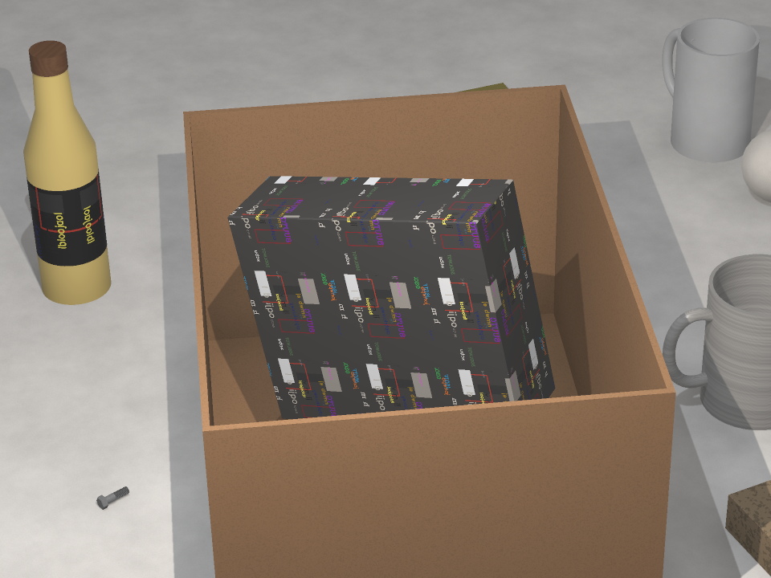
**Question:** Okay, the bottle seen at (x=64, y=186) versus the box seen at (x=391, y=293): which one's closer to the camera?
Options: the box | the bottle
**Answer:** the box

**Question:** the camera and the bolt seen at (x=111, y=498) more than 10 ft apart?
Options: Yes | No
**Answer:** No

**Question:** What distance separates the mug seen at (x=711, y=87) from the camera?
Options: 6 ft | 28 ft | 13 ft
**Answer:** 6 ft

